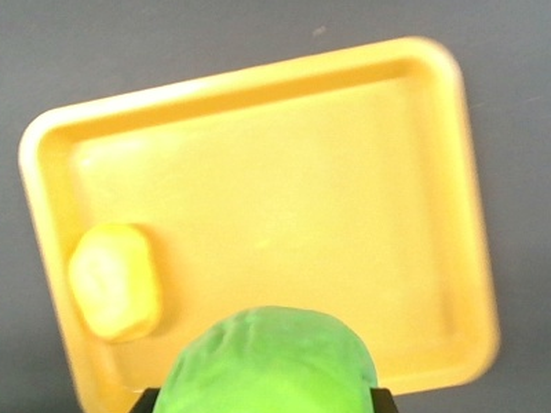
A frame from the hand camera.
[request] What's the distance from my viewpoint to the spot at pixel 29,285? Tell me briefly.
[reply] Close to 43.9 centimetres.
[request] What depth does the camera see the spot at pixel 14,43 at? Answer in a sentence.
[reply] It's 42.5 centimetres away.
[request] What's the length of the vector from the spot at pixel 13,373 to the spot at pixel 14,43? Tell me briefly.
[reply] Best guess: 26.9 centimetres.
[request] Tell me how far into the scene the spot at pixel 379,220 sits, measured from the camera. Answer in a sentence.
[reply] The depth is 41.7 centimetres.
